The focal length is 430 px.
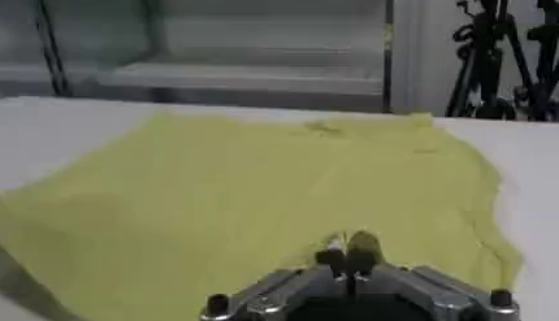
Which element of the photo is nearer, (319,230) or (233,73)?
(319,230)

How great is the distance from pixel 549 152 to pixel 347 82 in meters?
0.652

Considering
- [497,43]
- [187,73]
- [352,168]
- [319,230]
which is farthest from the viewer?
[187,73]

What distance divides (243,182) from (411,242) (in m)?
0.210

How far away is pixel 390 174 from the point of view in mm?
476

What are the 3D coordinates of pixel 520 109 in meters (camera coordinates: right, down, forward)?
(0.655, -0.138, 1.097)

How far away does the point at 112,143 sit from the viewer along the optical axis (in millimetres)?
638

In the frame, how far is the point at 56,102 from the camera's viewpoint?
0.878 meters

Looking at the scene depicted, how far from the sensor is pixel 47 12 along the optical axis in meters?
1.261

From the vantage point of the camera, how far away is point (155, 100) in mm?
1737

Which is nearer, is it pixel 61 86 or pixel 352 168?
pixel 352 168

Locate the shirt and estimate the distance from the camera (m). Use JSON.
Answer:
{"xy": [252, 205], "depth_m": 0.443}

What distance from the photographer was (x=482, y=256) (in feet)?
1.055

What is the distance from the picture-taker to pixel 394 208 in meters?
0.408

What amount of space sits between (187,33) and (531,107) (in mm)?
1191

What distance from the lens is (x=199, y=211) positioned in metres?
0.441

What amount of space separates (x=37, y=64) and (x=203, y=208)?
1.414 m

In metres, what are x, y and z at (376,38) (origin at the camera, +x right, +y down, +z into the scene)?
(0.320, -0.400, 1.390)
